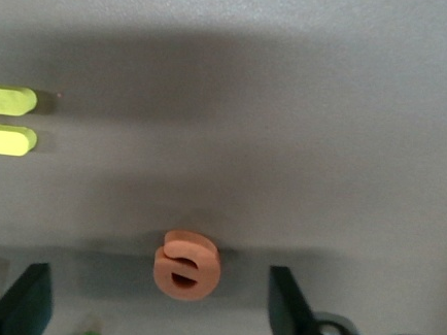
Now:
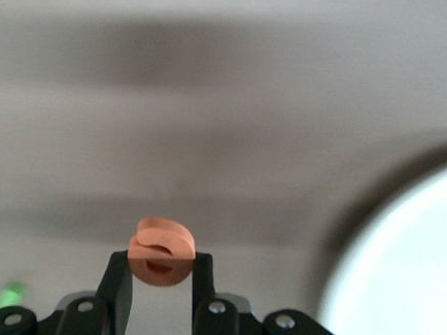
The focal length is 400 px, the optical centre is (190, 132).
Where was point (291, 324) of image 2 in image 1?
on the gripper
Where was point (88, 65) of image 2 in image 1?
[231, 37]
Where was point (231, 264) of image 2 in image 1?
[383, 318]
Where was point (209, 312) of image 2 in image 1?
on the gripper
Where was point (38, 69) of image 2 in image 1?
[161, 39]
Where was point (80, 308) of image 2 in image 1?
on the gripper
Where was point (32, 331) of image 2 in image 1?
on the gripper
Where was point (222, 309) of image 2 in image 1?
on the gripper
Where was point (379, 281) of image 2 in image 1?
out of view
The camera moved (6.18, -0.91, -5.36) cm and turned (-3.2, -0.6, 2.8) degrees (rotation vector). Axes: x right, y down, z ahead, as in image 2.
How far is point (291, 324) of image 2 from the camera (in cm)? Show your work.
Match in image 1: it moves with the camera, so can't triangulate
Depth: about 10.7 cm
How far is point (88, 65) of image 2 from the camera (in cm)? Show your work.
Match in image 1: (231, 37)
Lens distortion: small
Corrected for the turn = (231, 37) rotated by (3.2, 0.6, -2.8) degrees = (231, 11)
Disparity in x = 231 - 88 = 143 px
Pixels from centre = 231 - 190 = 41 px
Depth = (focal length * move right - pixels from centre * move ahead) / disparity = (400 * 6.18 - 41 * (-5.36)) / 143 = (2472 - (-219.76)) / 143 = 2691.76 / 143 = 18.8 cm
